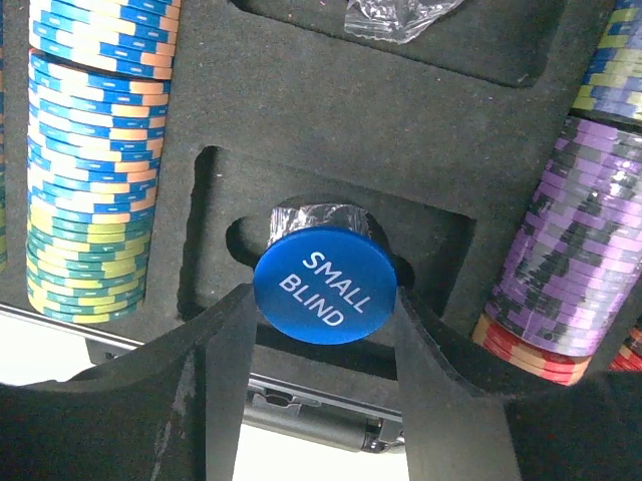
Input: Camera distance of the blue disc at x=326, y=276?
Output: 13.9 cm
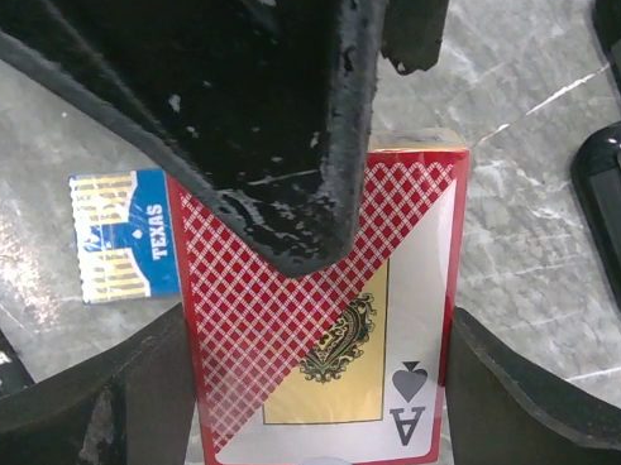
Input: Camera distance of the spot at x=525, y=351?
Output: 34.2 cm
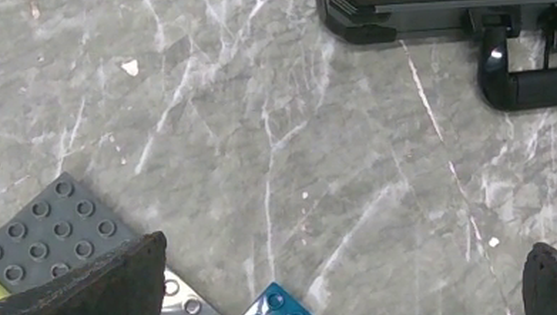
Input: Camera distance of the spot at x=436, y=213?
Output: 39.3 cm
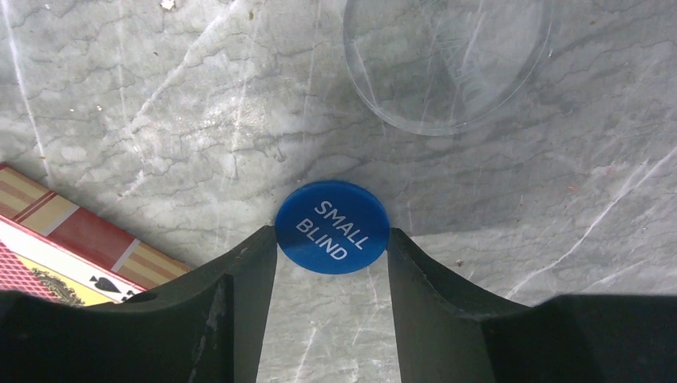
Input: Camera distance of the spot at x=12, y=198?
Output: 13.3 cm
